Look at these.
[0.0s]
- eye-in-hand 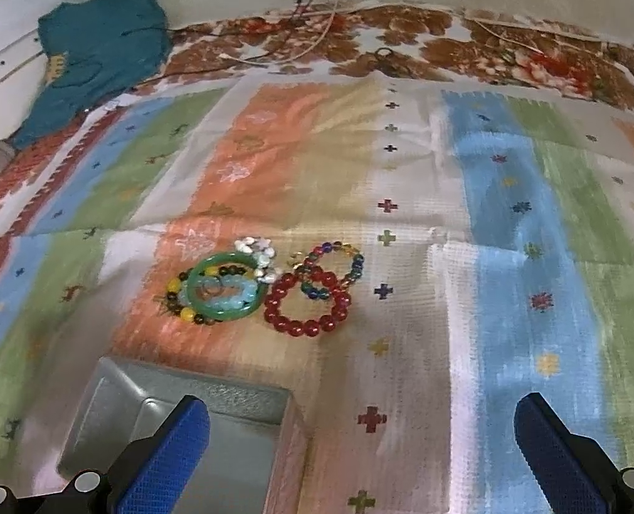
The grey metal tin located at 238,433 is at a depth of 24.5 cm.
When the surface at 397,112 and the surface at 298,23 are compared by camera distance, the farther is the surface at 298,23.
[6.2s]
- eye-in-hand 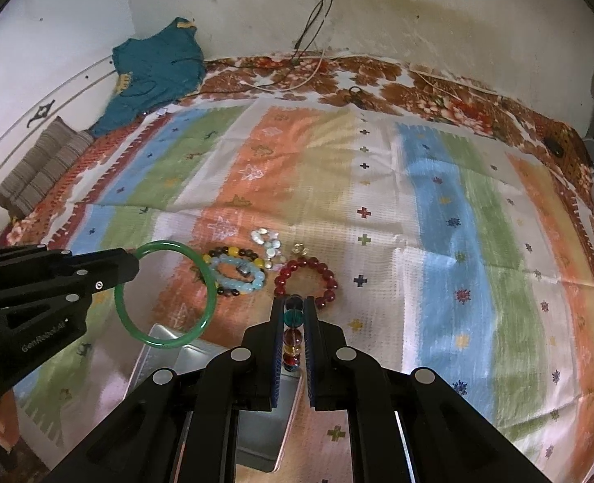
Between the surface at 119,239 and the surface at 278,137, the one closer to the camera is the surface at 119,239.
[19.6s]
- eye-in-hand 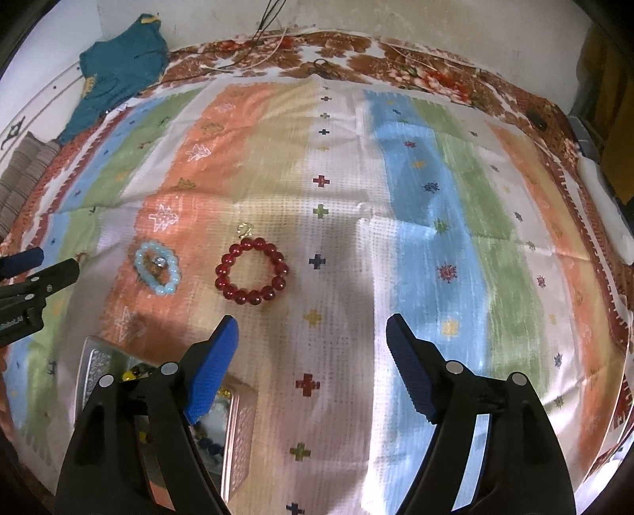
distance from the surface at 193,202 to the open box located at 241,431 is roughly 24.8 cm
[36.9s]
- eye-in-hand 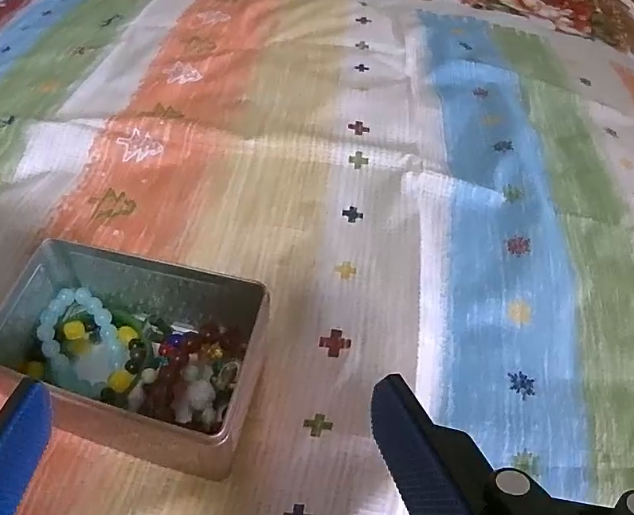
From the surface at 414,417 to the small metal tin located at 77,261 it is 24.1 cm.
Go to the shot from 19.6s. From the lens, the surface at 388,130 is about 35.5 cm away.
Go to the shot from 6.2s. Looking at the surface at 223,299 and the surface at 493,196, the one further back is the surface at 493,196.
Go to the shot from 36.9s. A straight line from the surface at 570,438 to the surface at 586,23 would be 75.4 cm long.
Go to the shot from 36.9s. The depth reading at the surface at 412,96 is 49.4 cm.
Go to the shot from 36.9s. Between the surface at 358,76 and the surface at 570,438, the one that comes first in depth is the surface at 570,438.
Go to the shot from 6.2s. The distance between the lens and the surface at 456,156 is 45.1 cm.
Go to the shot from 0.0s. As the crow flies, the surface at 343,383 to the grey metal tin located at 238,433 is 8.4 cm.
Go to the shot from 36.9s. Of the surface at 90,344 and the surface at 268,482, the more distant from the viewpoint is the surface at 90,344.
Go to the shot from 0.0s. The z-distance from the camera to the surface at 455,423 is 22.6 cm.
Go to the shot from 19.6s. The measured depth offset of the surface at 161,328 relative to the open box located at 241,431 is 7.1 cm.
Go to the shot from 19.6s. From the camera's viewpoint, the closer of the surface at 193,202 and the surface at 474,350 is the surface at 474,350.
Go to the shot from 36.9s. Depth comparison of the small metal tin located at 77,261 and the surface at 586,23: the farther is the surface at 586,23.
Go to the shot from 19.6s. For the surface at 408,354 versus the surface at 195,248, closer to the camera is the surface at 408,354.
